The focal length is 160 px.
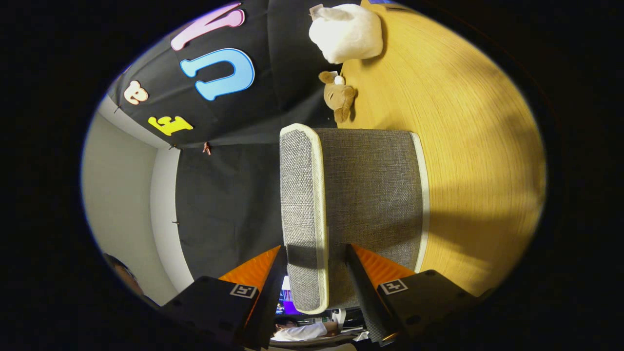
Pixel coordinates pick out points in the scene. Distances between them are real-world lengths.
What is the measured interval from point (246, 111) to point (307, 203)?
0.884 metres

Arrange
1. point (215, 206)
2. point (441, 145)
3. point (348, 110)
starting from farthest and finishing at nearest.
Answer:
1. point (215, 206)
2. point (348, 110)
3. point (441, 145)

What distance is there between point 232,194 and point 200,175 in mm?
386

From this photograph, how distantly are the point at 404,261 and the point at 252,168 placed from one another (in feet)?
3.472

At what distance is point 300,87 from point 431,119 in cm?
67.3

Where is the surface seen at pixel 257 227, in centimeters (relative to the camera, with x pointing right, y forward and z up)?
(-38.9, 97.3, -34.7)

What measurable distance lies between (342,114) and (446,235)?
0.410m

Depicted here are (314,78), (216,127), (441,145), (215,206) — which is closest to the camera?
(441,145)

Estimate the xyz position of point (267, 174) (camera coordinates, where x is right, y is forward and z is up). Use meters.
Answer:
(-0.323, 1.021, 0.057)

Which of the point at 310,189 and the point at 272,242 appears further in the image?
the point at 272,242

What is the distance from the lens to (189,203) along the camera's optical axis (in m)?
1.021

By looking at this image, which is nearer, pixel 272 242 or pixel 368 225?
pixel 368 225

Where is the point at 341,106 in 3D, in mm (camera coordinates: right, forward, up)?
(71, 394, 239)

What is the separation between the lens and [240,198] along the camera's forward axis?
100.9 cm

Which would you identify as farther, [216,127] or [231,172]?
[231,172]

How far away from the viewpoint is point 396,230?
0.163 metres

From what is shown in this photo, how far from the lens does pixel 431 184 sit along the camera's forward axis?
0.166 metres

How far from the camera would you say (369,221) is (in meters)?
0.161

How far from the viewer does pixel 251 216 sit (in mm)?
986

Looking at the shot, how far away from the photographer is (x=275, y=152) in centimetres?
103.7

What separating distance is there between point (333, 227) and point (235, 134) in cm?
114.9

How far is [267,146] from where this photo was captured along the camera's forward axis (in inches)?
41.27

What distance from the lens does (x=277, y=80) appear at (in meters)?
0.550
